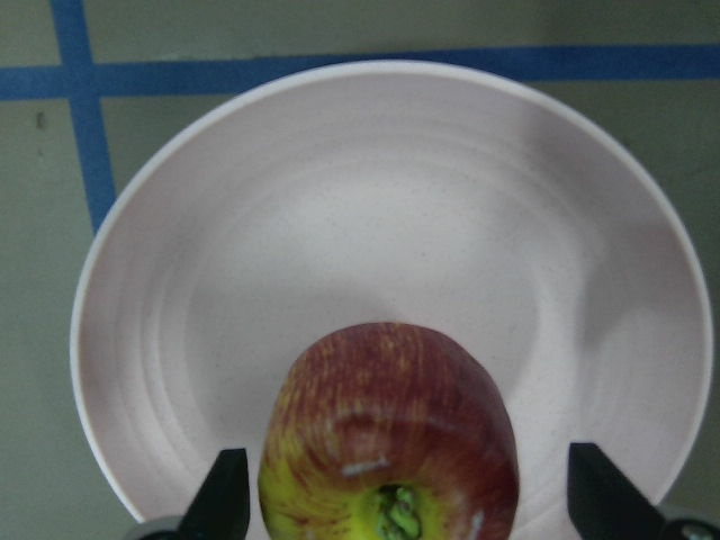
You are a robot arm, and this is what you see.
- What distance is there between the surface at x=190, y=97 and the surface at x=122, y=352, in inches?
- 3.4 inches.
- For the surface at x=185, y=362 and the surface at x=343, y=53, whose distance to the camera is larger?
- The surface at x=185, y=362.
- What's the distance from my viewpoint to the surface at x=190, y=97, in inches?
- 6.4 inches.
